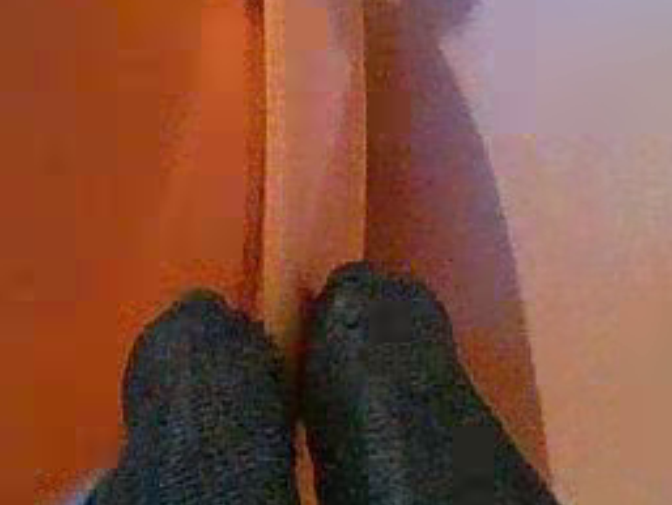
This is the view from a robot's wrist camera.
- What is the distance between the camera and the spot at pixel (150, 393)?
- 7.8 cm
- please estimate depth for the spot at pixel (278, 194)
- 10.0 cm
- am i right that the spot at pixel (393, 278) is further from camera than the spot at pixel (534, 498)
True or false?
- True
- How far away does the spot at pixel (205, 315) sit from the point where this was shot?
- 8.6 cm
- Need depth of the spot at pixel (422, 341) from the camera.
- 8.3 cm
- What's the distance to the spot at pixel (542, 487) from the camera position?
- 7.3 cm
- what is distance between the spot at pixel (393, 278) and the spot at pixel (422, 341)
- 1.1 cm
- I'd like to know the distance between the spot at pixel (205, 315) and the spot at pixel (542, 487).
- 3.0 cm
